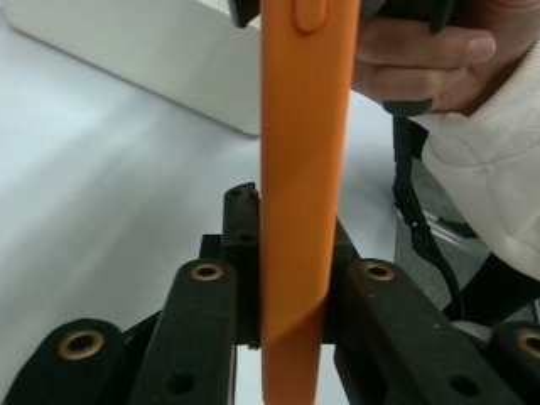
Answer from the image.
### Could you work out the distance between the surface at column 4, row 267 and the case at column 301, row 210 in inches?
Straight line: 8 inches.

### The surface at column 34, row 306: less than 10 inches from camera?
Yep.

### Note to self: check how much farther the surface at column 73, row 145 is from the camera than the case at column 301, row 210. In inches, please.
Roughly 7 inches.

